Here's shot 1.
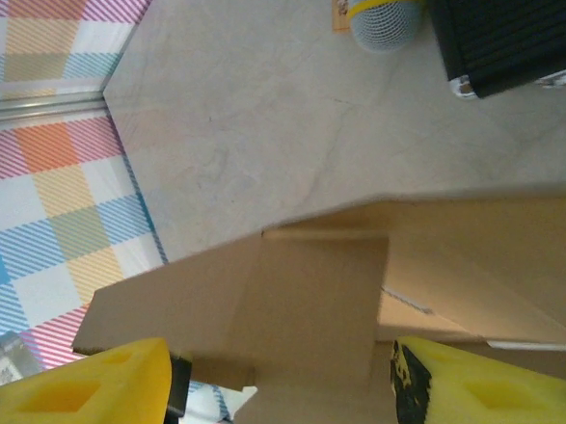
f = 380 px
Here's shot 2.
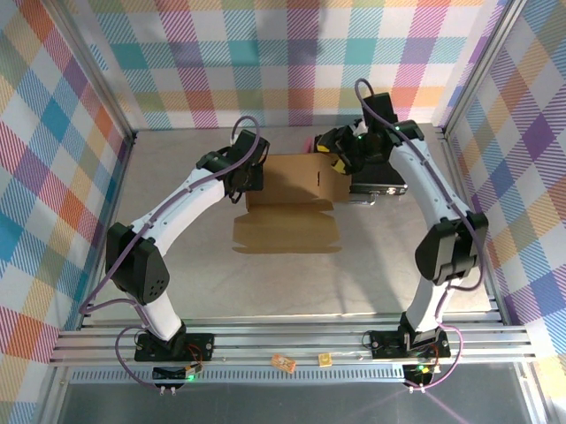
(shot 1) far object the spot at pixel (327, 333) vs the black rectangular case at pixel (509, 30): black rectangular case at pixel (509, 30)
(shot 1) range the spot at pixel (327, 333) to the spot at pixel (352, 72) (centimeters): 29
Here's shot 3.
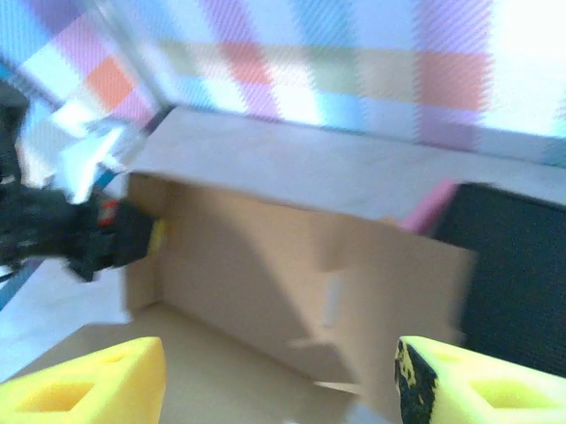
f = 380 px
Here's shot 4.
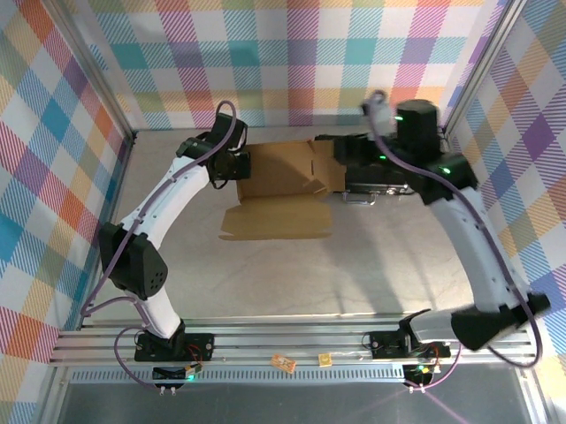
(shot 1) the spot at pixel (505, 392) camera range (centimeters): 7
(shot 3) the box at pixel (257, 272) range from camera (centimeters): 32
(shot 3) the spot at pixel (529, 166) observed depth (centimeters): 55
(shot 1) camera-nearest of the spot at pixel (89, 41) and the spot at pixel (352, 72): spot at pixel (352, 72)
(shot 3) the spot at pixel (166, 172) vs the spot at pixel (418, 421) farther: spot at pixel (166, 172)
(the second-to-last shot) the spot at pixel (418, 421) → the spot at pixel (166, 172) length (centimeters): 74
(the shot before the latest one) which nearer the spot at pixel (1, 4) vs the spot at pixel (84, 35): spot at pixel (1, 4)
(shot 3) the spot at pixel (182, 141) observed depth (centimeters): 81
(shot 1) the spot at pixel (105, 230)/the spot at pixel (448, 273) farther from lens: spot at pixel (105, 230)
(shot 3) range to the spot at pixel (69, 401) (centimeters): 7
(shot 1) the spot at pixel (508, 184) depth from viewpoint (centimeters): 27
